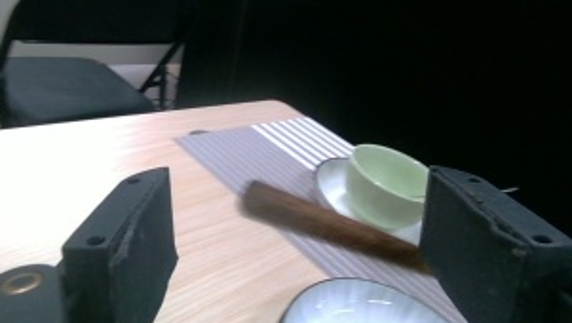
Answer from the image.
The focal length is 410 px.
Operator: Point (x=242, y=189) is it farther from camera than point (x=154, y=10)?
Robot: no
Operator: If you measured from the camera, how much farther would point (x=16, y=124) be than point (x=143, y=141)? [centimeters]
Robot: Around 36 cm, I think.
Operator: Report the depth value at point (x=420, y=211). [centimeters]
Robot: 47 cm or so.
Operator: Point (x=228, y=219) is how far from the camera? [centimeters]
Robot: Somewhere near 44 cm.
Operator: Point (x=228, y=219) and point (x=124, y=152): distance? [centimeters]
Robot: Estimated: 16 cm.
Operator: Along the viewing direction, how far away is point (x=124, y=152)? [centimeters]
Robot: Point (x=124, y=152) sits about 48 cm away.
